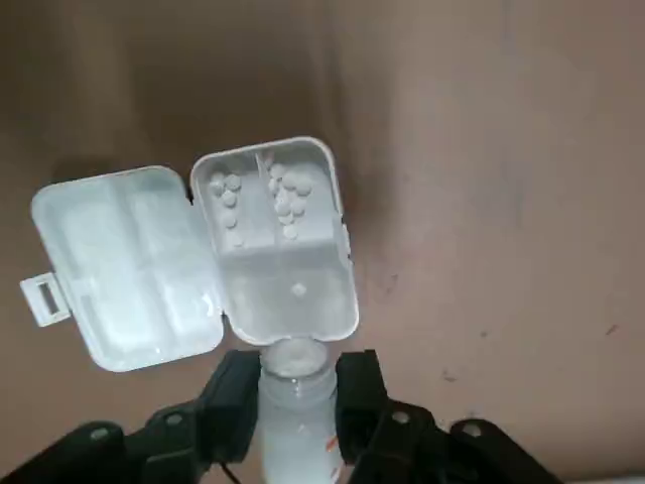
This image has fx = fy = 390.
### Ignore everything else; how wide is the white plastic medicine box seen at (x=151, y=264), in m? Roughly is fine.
approx. 0.11 meters

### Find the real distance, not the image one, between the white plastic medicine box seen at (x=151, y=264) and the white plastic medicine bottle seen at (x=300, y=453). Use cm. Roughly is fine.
approx. 14 centimeters

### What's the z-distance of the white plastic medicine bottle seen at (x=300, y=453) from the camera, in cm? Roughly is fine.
approx. 12 centimeters

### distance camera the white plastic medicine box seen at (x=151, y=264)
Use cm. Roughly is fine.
approx. 21 centimeters

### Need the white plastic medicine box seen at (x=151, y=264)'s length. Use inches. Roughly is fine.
approx. 6 inches

